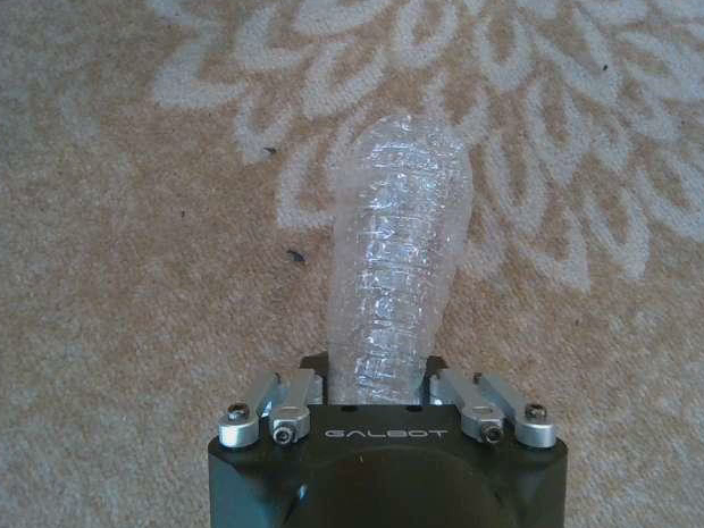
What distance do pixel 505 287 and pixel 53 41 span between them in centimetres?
28.0

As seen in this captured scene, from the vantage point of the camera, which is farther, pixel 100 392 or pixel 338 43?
pixel 338 43

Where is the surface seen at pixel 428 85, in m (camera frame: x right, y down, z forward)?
(0.043, -0.101, 0.251)

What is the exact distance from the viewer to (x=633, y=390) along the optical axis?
8.52 inches

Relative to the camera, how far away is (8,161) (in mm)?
226

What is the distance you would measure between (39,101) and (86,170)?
0.051 meters

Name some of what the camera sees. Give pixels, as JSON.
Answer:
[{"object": "crushed plastic bottle", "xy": [393, 267]}]

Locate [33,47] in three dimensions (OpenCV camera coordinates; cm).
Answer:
(-17.6, -12.0, 24.3)

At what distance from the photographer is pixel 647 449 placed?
8.30 inches

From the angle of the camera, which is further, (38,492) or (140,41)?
(140,41)

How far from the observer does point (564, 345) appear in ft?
0.721

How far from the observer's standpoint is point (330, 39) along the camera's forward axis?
25.4cm

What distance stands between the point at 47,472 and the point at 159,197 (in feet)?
0.446

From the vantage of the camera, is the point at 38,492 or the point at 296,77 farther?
the point at 296,77

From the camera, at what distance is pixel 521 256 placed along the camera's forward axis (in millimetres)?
229

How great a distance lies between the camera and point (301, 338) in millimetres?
215

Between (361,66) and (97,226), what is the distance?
0.542 ft

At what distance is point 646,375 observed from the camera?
0.219 meters
